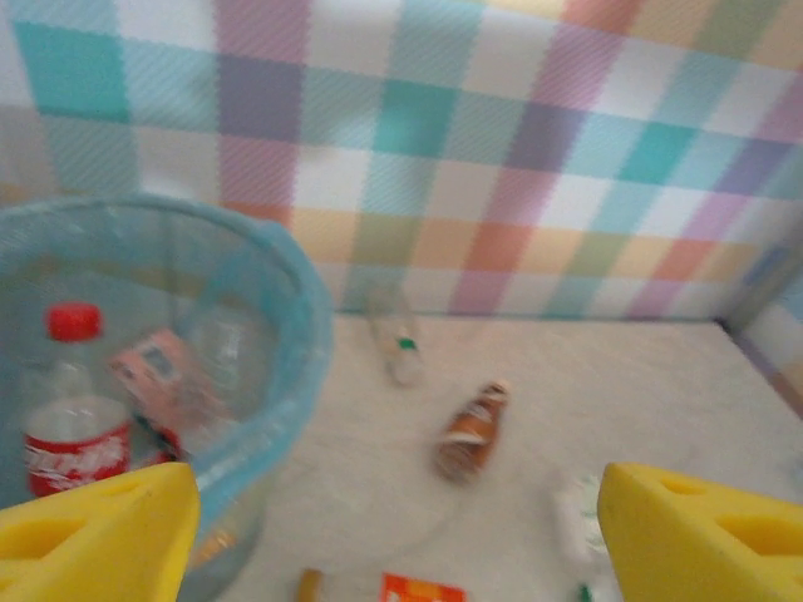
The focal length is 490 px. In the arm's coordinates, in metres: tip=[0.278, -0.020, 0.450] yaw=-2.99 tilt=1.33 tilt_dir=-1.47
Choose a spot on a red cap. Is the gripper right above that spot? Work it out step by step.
Red cap: at (73, 322)
Going straight down, the gripper lands: below the picture
Error right in the picture ≈ -0.173 m
Error up in the picture ≈ 0.182 m
Picture right, in the arm's axes = (cos(yaw), sin(yaw)) = (cos(-2.99), sin(-2.99)) = (-0.989, -0.151)
Picture up, in the arm's axes = (-sin(yaw), cos(yaw)) = (0.151, -0.989)
Move = error right · picture right + error up · picture up = -0.173 · (-0.989, -0.151) + 0.182 · (0.151, -0.989) = (0.199, -0.154) m
Target = tip + move = (0.278, -0.020) + (0.199, -0.154) = (0.477, -0.174) m
Distance to move = √(0.199² + (-0.154)²) = 0.252 m
Lined up (within 0.02 m)? 0.252 ≥ 0.02, so no
